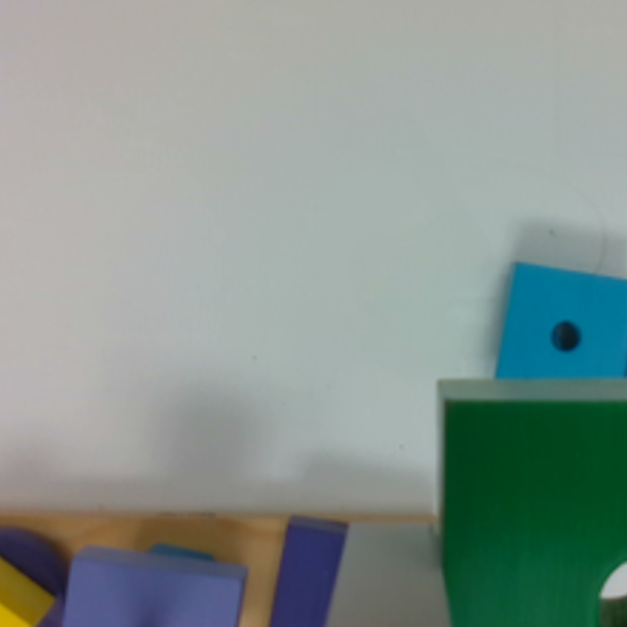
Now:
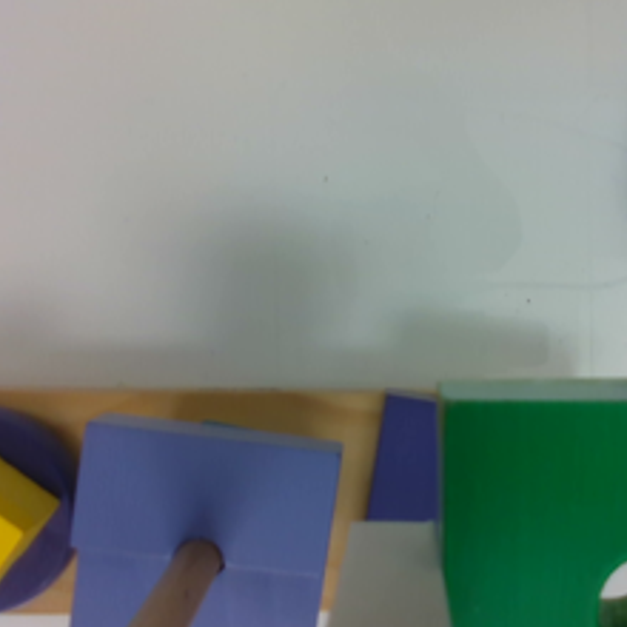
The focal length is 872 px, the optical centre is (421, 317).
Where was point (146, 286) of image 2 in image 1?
[121, 435]
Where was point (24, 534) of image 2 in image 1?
[30, 625]
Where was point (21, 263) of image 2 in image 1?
[31, 418]
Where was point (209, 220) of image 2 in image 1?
[168, 388]
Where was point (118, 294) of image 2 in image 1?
[100, 441]
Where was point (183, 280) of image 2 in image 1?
[148, 431]
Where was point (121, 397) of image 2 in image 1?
[100, 520]
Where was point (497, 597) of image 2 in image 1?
moved
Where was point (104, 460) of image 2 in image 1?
[84, 581]
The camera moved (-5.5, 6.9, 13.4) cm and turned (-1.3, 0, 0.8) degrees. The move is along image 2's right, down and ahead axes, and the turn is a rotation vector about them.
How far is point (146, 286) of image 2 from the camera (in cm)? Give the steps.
Same point in image 1: (121, 435)
Lens distortion: small
Corrected for the turn = (121, 435) rotated by (1.3, 0, -0.8) degrees = (123, 419)
Parallax in y = 419 - 286 = 133 px
Pixels from centre = 419 - 317 = 102 px
Depth = (focal length * move down - pixels from centre * move ahead) / parallax = (872 * 6.9 - 102 * 13.4) / 133 = (6016.8 - 1366.8) / 133 = 4650 / 133 = 35.0 cm
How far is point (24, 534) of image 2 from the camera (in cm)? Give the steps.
Same point in image 1: (30, 625)
Lens distortion: small
Corrected for the turn = (30, 625) rotated by (1.3, 0, -0.8) degrees = (37, 608)
Parallax in y = 608 - 534 = 74 px
Pixels from centre = 608 - 317 = 291 px
Depth = (focal length * move down - pixels from centre * move ahead) / parallax = (872 * 6.9 - 291 * 13.4) / 74 = (6016.8 - 3899.4) / 74 = 2117.4 / 74 = 28.6 cm
